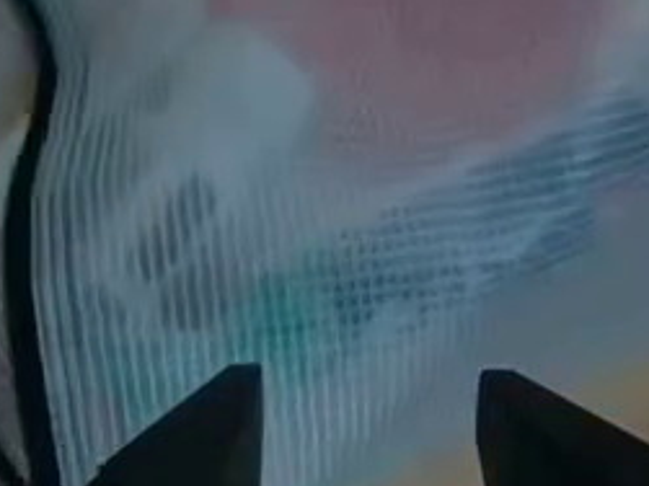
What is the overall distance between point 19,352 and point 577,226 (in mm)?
163

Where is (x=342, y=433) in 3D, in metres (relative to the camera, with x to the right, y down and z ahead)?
(0.005, 0.052, 0.228)

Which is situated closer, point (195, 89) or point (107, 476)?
point (107, 476)

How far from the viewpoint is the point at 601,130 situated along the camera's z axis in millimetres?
257

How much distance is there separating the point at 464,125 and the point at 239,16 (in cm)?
7.0

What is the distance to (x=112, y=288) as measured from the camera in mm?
200

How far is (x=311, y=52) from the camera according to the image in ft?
0.74

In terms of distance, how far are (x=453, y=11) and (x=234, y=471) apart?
0.19m

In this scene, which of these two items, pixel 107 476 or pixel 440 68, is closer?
pixel 107 476

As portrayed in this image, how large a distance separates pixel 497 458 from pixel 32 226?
0.14 meters

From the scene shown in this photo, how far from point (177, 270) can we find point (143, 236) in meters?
0.01

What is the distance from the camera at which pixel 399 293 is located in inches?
9.15

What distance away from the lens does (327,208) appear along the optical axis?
225 mm

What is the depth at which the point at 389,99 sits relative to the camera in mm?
233

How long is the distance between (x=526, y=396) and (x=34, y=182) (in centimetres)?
14.1

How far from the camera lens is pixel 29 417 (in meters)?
0.20

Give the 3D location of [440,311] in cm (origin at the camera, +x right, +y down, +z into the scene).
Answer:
(3.3, 1.9, 23.8)

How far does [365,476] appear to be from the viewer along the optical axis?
23.4cm

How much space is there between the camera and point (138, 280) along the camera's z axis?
20.3cm

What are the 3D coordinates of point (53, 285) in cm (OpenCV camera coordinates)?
(-6.4, 1.0, 19.5)
